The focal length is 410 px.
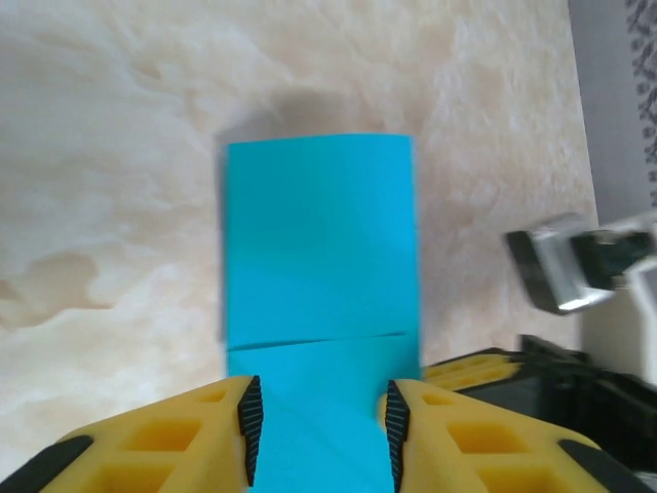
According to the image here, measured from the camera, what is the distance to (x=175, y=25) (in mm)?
202

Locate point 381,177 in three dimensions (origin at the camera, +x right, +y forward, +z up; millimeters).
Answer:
(28, 192, 34)

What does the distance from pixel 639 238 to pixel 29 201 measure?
24.2 centimetres

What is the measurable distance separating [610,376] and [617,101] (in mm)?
547

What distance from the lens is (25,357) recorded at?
6.09 inches

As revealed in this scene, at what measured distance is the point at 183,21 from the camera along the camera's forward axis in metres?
0.205

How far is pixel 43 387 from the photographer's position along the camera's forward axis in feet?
0.517

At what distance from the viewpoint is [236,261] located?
7.66 inches

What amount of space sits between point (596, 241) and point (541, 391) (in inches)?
2.52

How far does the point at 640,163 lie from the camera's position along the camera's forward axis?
535mm

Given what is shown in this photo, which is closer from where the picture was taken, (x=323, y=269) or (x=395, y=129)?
(x=323, y=269)

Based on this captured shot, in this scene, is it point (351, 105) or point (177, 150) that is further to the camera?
point (351, 105)

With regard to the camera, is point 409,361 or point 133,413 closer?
point 133,413

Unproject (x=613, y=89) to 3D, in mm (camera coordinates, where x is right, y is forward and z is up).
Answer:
(405, 554, 222)

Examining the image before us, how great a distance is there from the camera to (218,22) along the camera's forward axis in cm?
21.6

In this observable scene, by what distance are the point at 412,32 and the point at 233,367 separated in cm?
28.3

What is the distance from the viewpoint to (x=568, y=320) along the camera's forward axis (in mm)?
437

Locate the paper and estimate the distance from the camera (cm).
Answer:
[318, 236], 19.0 cm
